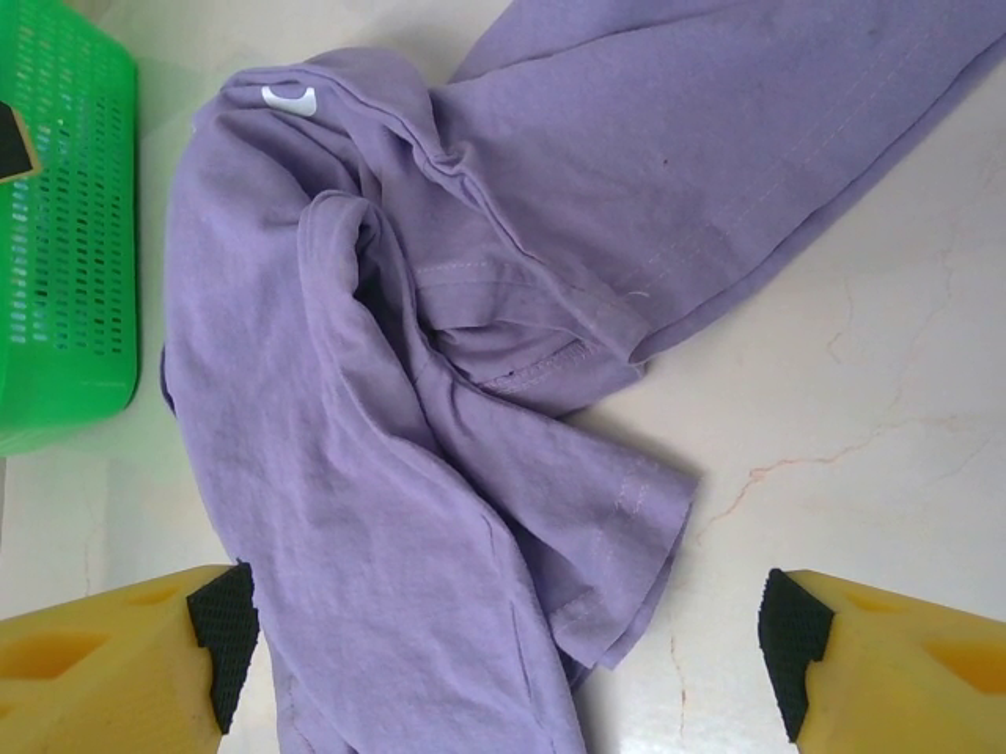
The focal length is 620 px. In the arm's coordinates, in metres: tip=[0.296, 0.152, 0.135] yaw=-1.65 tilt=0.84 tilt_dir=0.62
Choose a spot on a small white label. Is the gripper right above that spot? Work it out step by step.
Small white label: pixel (299, 106)
Spot straight below the gripper: (736, 528)
Offset right in the picture: about -0.153 m
Offset up in the picture: about 0.167 m
Picture right, in the arm's axes = (cos(yaw), sin(yaw)) = (cos(-1.65), sin(-1.65)) = (-0.079, -0.997)
Picture up, in the arm's axes = (-sin(yaw), cos(yaw)) = (0.997, -0.079)
Move = offset right * picture right + offset up * picture up = -0.153 * (-0.079, -0.997) + 0.167 * (0.997, -0.079) = (0.179, 0.139) m
New position = tip + move = (0.296, 0.152) + (0.179, 0.139) = (0.475, 0.291) m
Distance to move = sqrt(0.179^2 + 0.139^2) = 0.227 m
Lined up (within 0.02 m)? 0.227 >= 0.02, so no
